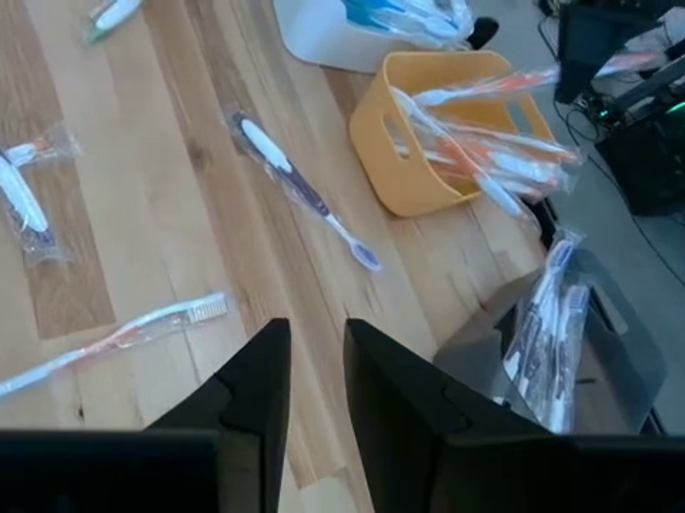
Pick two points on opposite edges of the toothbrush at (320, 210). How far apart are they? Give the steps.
Real span ≈ 18.9 cm
Opposite edges: (234, 115), (375, 271)
Apparent span = √((375 - 234)² + (271 - 115)²) = 210 px
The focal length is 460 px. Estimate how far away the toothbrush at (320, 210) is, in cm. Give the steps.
Depth = focal length · real span / apparent span = 460 · 18.9 / 210 = 41.4 cm
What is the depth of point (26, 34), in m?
0.35
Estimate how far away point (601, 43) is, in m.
0.35
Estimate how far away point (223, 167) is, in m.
0.39
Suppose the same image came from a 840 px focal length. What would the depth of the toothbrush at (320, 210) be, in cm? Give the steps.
Depth = focal length · real span / apparent span = 840 · 18.9 / 210 = 75.6 cm
